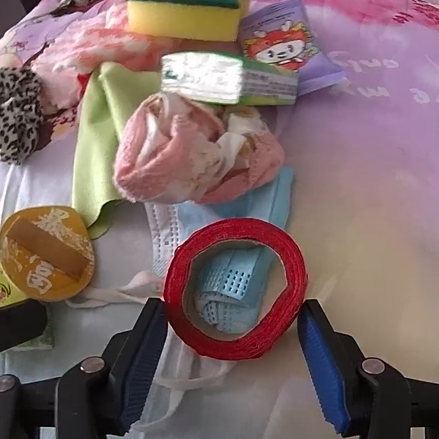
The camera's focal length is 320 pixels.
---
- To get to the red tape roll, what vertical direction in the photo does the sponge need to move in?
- Down.
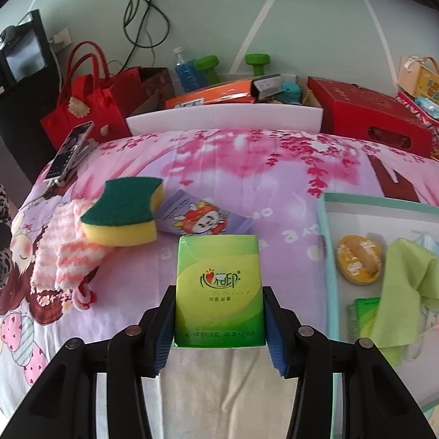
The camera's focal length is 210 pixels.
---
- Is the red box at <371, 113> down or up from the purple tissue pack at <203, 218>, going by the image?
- Up.
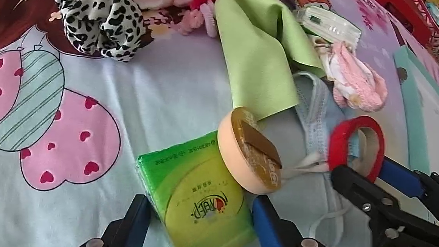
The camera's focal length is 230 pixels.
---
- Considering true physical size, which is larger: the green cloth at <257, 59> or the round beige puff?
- The green cloth.
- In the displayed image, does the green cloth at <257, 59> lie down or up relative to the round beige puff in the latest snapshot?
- Up.
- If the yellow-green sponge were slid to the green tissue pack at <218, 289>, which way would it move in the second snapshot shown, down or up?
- Down.
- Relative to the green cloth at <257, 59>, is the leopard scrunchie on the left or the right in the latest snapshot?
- Left.
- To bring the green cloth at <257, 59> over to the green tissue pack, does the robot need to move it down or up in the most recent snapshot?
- Down.
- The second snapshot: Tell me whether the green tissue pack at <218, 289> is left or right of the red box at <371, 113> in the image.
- Left.
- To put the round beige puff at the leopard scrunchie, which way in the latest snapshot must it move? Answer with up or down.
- Up.
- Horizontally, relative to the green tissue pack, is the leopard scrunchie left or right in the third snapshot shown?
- Left.
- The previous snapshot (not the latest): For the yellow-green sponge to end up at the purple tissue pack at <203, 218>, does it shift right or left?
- Right.
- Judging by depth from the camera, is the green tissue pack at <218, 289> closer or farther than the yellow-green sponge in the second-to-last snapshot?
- Closer.
